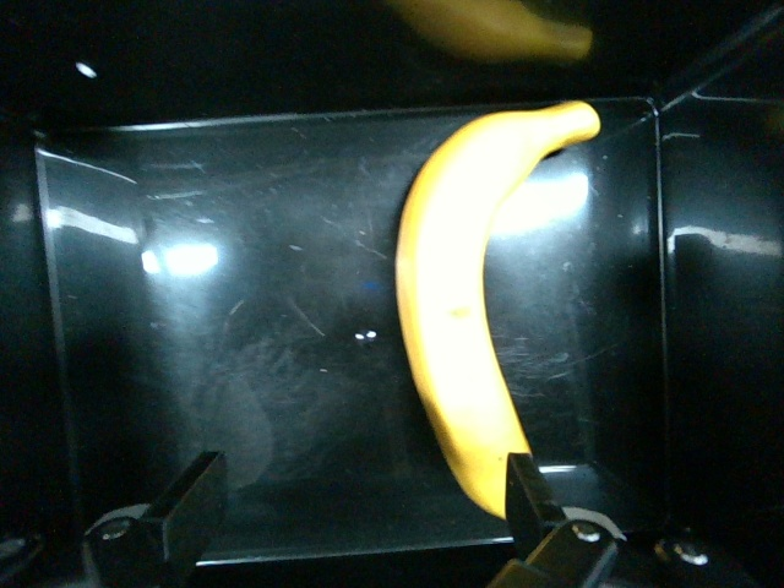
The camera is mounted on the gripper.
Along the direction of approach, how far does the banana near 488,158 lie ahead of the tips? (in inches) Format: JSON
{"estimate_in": 1.6}

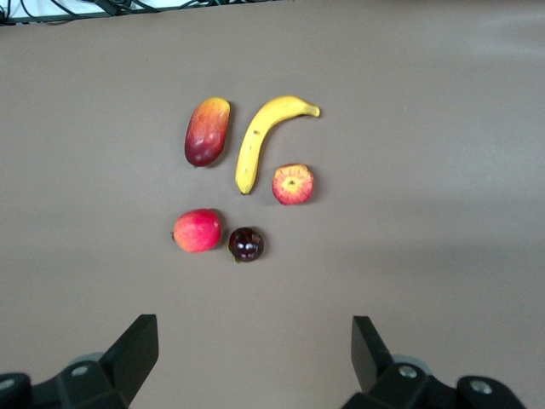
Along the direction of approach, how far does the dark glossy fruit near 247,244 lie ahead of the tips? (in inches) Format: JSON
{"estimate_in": 15.0}

